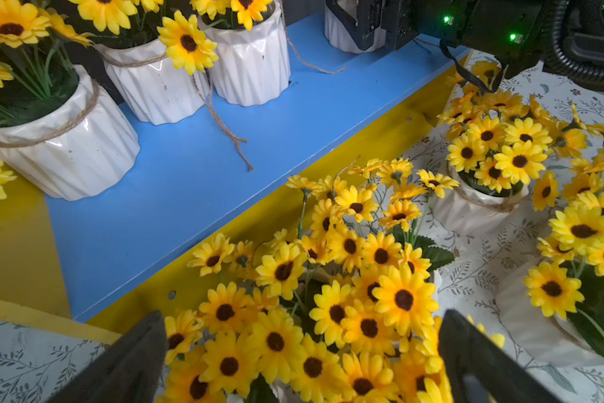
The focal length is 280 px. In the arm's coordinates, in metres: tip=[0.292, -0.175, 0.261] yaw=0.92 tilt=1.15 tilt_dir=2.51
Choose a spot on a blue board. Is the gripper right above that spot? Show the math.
Blue board: at (122, 232)
Going straight down, the gripper lands at: (308, 360)
Offset right in the image ≈ -0.154 m
Offset up in the image ≈ 0.088 m
Image right, in the arm's axes = (cos(yaw), sin(yaw)) = (cos(0.92), sin(0.92)) = (0.606, 0.796)
Image up, in the arm's axes = (-sin(yaw), cos(yaw)) = (-0.796, 0.606)
Move = offset right * image right + offset up * image up = -0.154 * (0.606, 0.796) + 0.088 * (-0.796, 0.606) = (-0.163, -0.069) m
Target = tip + move = (0.292, -0.175) + (-0.163, -0.069) = (0.129, -0.244) m
Distance to move = sqrt((-0.163)^2 + (-0.069)^2) = 0.177 m
Lined up (within 0.02 m)? 0.177 >= 0.02, so no
